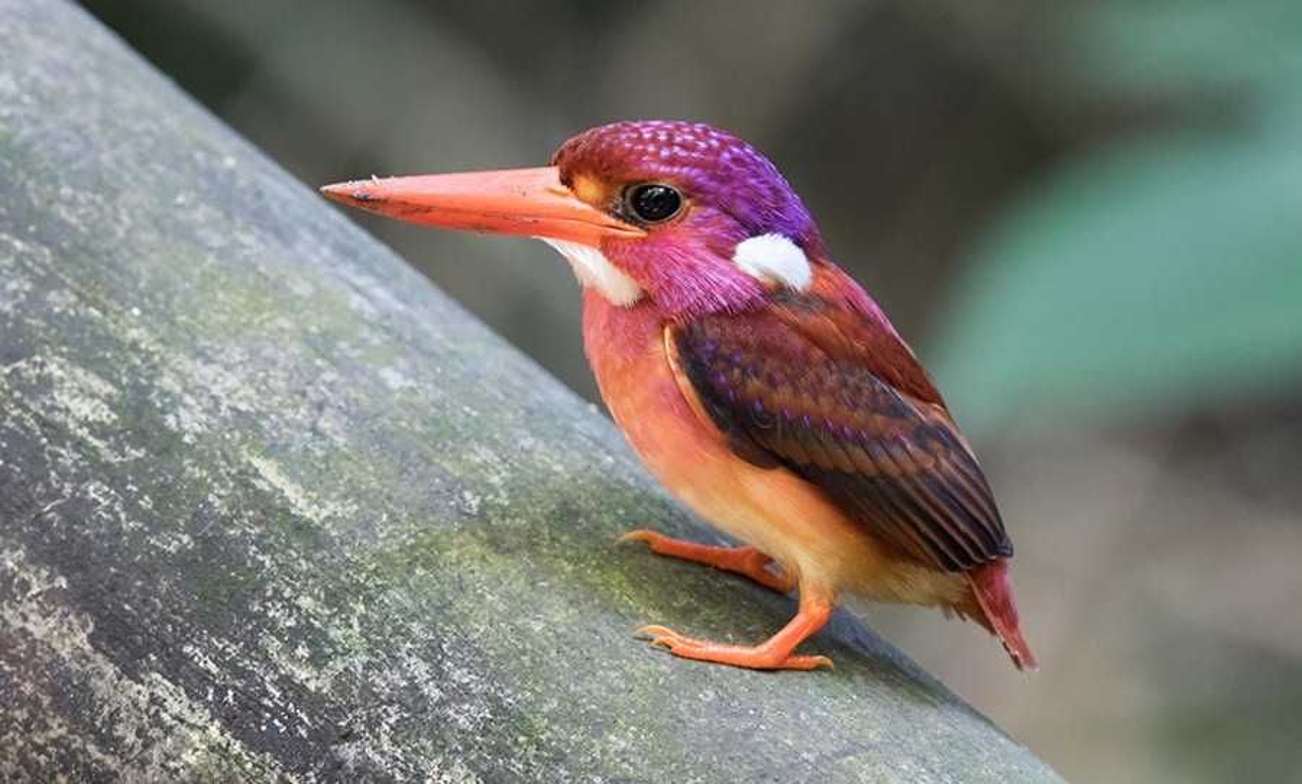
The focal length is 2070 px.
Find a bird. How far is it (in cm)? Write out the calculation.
Location: (750, 375)
Edges: (553, 161), (1016, 664)
Size in pixels = sqrt((1016 - 553)**2 + (664 - 161)**2) = 684 px
True size ~ 8.7 cm
Depth = focal length * true size / size in pixels = 2070 * 8.7 / 684 = 26.3 cm
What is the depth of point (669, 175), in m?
0.260
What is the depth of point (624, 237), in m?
0.265
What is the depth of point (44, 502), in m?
0.243
